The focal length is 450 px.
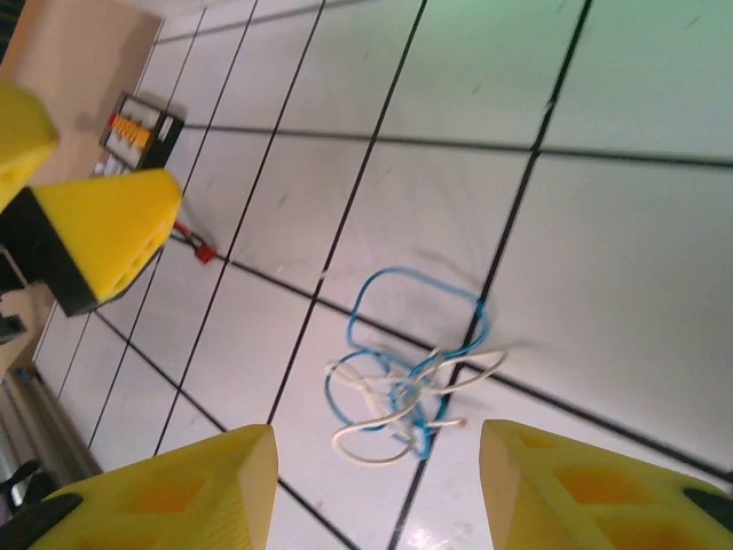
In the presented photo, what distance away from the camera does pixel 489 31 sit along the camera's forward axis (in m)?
0.23

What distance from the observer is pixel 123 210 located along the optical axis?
0.20 m

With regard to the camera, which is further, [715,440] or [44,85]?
[44,85]

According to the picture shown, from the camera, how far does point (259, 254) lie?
30.7 cm

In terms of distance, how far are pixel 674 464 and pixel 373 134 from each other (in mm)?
213

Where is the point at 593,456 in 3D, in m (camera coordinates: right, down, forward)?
(0.037, 0.028, 0.072)

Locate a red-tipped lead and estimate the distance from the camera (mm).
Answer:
[201,246], 340 mm

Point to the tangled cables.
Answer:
(402,379)

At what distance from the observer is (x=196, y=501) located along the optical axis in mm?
63

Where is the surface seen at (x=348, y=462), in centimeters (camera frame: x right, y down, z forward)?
(-0.9, 9.0, 22.3)

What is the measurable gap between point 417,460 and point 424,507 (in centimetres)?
1.9

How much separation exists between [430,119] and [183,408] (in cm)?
25.3

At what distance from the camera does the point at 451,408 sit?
197 mm

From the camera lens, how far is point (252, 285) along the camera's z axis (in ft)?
1.00

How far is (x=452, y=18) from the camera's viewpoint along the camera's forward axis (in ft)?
0.82

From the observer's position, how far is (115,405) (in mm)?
382

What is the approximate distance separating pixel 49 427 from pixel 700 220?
0.55 metres

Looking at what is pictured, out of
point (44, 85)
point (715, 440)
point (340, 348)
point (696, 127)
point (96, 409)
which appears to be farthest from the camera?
point (44, 85)

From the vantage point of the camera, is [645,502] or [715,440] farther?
[715,440]
